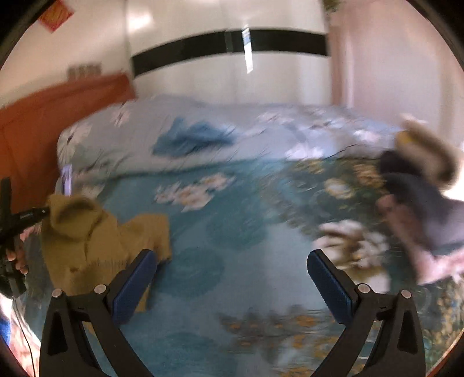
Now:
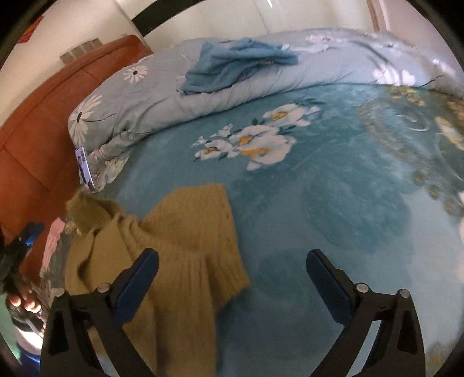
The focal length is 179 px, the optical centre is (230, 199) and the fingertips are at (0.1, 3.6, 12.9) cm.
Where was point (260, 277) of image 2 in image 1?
[178, 258]
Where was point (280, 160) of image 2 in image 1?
[201, 207]
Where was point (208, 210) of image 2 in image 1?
[156, 226]
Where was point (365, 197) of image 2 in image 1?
[241, 226]
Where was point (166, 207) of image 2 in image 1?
[131, 224]
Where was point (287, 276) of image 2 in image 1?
[192, 258]
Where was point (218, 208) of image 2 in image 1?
[162, 226]
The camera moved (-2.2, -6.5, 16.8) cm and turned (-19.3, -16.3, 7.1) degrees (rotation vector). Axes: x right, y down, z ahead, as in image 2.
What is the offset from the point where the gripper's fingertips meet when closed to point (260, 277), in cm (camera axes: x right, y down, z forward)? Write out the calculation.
In image 1: (178, 258)
Lens distortion: small
Without the rotation = (178, 258) rotated by (19.3, 16.3, -7.1) degrees = (235, 197)
Parallax in y = 197 - 277 = -80 px
Pixels from centre = 197 - 199 = -2 px
Depth = (focal length * move down - pixels from centre * move ahead) / parallax = (179 * (-6.5) - (-2) * 16.8) / (-80) = (-1163.5 - (-33.6)) / (-80) = -1129.9 / (-80) = 14.1 cm
Right of the camera ~ 2.6 cm
Down from the camera ~ 6.6 cm
Offset = (right, down, depth) - fingertips = (2.6, 6.6, 14.1) - (0.1, 3.6, 12.9) = (2.5, 3.0, 1.2) cm
Between the fingers? no
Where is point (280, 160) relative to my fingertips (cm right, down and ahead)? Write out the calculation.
In image 1: (201, 207)
Lens distortion: too large to triangulate
Estimated depth ~ 21.6 cm
Right of the camera ~ 6.3 cm
Down from the camera ~ -4.9 cm
Offset = (right, down, depth) - fingertips = (6.3, -4.9, 21.6) - (0.1, 3.6, 12.9) = (6.2, -8.5, 8.7) cm
Between the fingers? no
